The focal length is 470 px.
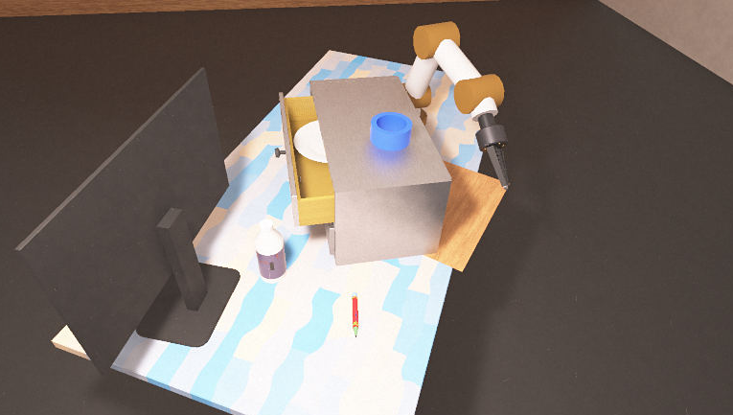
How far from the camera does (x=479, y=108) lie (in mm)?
1313

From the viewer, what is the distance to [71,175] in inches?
92.41

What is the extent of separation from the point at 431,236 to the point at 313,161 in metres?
0.386

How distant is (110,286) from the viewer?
2.614 feet

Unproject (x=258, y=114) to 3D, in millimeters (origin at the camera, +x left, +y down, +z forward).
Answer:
(654, -563, 2826)

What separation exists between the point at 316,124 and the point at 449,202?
46.6 centimetres

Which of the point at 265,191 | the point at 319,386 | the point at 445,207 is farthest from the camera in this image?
the point at 265,191

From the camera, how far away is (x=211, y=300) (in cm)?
110.4

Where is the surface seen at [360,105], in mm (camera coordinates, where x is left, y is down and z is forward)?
(16, -286, 1311)

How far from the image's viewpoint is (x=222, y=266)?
3.868 ft

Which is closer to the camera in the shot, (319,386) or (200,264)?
(319,386)

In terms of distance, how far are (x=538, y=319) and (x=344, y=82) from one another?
117.1 cm

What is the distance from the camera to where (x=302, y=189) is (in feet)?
3.982

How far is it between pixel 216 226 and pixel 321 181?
32.4 centimetres

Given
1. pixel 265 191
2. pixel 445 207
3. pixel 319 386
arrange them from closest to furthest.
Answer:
pixel 319 386 → pixel 445 207 → pixel 265 191

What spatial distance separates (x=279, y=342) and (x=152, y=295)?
283mm

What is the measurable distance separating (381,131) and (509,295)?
108.6 centimetres

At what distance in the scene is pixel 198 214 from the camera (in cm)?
106.6

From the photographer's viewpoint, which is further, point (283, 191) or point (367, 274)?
point (283, 191)

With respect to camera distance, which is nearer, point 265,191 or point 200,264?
point 200,264

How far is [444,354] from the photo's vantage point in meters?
1.701

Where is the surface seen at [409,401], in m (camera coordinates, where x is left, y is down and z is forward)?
(-0.087, 0.392, 0.956)

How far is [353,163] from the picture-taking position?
43.95 inches
